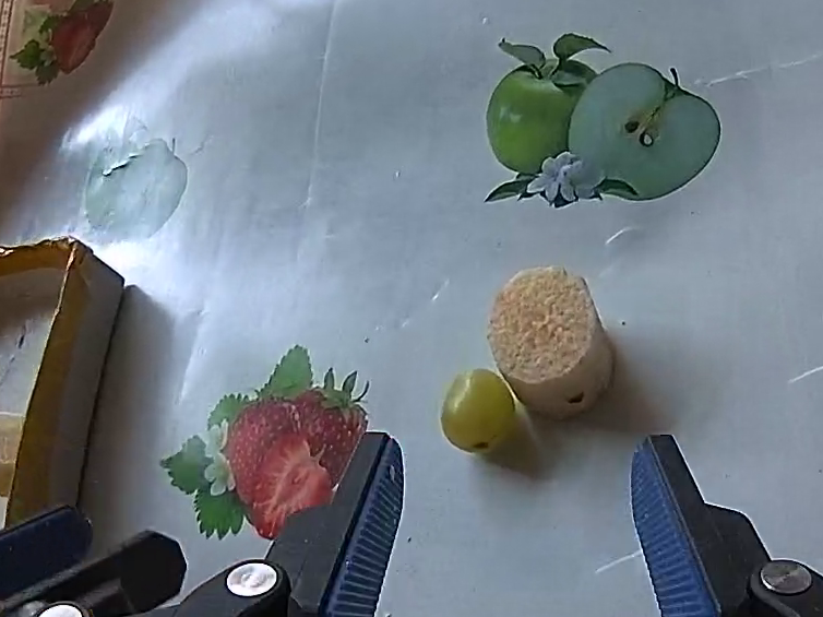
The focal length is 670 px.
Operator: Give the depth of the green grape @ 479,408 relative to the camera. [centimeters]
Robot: 19.9 cm from the camera.
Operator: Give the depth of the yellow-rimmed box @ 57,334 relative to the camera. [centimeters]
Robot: 24.7 cm from the camera.
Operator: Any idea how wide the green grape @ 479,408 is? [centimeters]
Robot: Approximately 2.5 cm.
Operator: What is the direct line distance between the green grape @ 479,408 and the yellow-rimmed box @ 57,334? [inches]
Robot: The distance is about 7.8 in.
